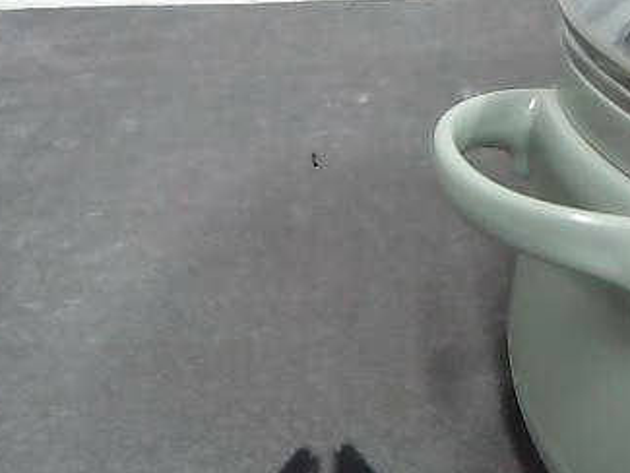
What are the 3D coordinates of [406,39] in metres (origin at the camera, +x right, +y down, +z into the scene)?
(0.067, -0.144, 0.649)

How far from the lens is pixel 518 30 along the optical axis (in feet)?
2.152

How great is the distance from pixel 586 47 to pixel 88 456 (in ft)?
0.675

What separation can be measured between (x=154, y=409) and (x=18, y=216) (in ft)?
0.560

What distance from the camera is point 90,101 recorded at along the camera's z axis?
0.569 m

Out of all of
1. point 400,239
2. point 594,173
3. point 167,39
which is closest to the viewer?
point 594,173

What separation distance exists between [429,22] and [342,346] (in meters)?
0.403

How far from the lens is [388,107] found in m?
0.541

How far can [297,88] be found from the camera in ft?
1.889

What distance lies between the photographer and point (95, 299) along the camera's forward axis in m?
0.376

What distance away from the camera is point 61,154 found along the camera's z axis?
1.646 ft

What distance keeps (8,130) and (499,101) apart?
387mm

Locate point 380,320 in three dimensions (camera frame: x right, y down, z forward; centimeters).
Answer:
(2.7, 3.4, 35.5)

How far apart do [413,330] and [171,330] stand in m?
0.098

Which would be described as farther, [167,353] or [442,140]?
[167,353]

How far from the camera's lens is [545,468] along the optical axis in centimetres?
28.2

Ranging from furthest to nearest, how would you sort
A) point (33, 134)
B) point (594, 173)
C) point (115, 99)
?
point (115, 99), point (33, 134), point (594, 173)

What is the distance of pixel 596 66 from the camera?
0.641 feet

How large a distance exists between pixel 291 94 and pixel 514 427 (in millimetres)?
320

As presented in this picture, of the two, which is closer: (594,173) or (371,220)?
(594,173)

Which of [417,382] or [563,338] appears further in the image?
[417,382]

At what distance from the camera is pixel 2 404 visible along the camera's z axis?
0.322m

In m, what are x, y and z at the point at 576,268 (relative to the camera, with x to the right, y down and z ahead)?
(0.052, 0.006, 0.174)
